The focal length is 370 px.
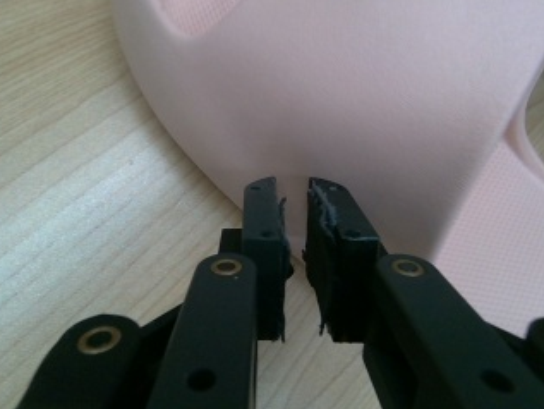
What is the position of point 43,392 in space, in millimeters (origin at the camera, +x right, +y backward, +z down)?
(-30, -47, 25)

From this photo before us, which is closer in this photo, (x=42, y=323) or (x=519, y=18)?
(x=519, y=18)

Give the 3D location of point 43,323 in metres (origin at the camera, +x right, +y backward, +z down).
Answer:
(-0.069, -0.108, 0.036)

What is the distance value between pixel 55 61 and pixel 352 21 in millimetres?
105

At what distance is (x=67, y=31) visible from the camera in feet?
0.431

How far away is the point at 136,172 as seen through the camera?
0.417ft

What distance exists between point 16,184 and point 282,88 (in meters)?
0.091

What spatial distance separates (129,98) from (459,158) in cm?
11.0

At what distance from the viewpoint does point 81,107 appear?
126 mm

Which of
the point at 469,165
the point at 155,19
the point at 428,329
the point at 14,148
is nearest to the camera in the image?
the point at 428,329

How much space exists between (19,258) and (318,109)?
0.099 m

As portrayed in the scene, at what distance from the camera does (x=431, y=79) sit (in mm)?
75

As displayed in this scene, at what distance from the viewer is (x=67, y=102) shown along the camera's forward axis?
12.5cm

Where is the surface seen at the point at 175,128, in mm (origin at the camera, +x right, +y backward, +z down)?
(-30, -114, -24)

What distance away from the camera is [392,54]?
0.078 meters

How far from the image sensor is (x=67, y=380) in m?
0.049

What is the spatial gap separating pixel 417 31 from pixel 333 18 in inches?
0.73

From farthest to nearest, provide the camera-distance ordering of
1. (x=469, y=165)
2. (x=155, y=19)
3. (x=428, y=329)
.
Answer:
(x=155, y=19), (x=469, y=165), (x=428, y=329)

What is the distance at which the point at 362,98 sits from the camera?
3.16 inches

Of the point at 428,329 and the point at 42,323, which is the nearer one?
the point at 428,329

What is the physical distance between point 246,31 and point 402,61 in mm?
37

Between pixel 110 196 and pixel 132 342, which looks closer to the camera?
pixel 132 342

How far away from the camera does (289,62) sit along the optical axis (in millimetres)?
85
